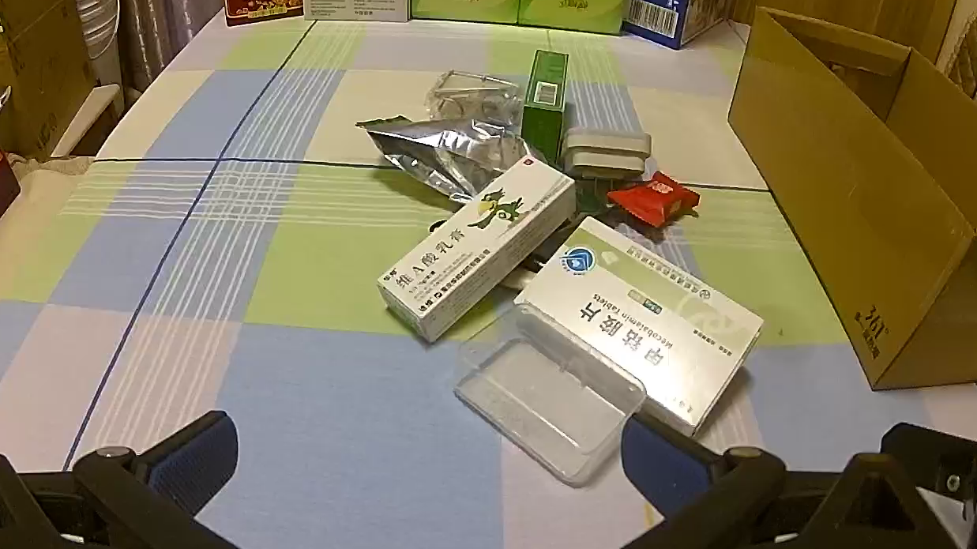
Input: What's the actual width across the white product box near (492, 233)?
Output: Around 4.5cm
